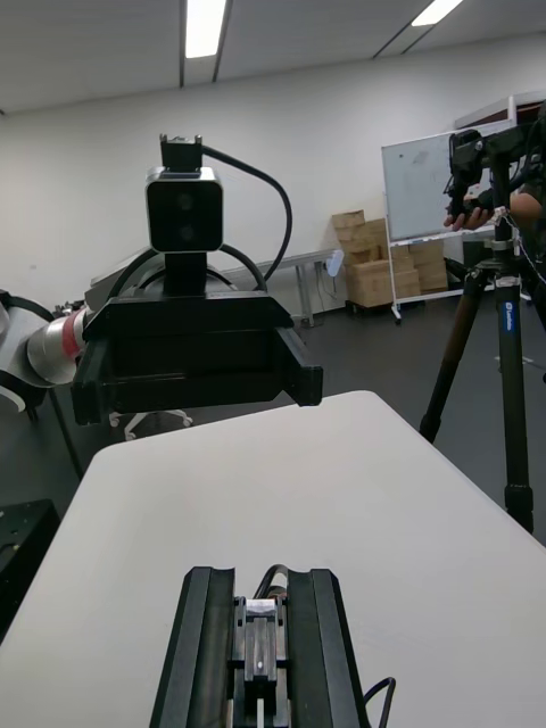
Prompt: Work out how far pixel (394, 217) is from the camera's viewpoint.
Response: 180.5 inches.

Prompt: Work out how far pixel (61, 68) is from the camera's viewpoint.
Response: 155.7 inches.

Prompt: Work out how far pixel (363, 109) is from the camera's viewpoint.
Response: 198.4 inches.

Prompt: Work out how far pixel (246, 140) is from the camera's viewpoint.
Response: 196.6 inches.

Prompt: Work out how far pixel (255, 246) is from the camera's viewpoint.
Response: 203.7 inches.

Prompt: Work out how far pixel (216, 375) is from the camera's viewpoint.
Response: 10.1 inches.

